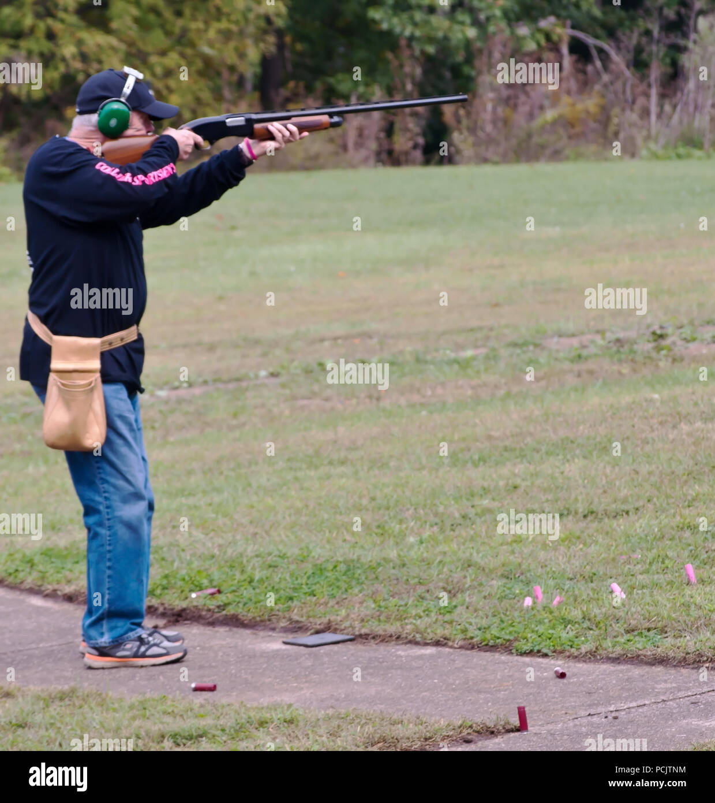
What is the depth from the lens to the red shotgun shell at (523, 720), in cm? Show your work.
Opposite edges: (521, 705), (524, 732)
Physical size across the line of sight ~ 8.4 cm
Apparent size = sqrt((524 - 521)**2 + (732 - 705)**2) = 27 px
Focal length ~ 2770 px
Depth = focal length * physical size / apparent size = 2770 * 8.4 / 27 = 861.8 cm
